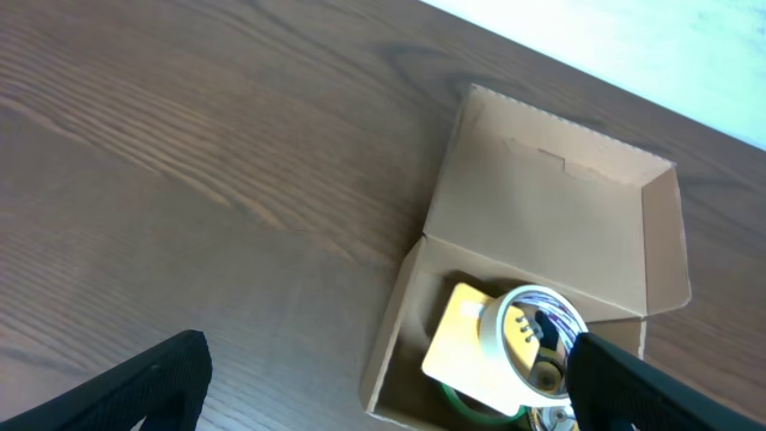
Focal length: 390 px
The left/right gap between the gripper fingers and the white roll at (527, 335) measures ten centimetres to the right.
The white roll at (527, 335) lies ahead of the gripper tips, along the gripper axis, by fifteen centimetres.
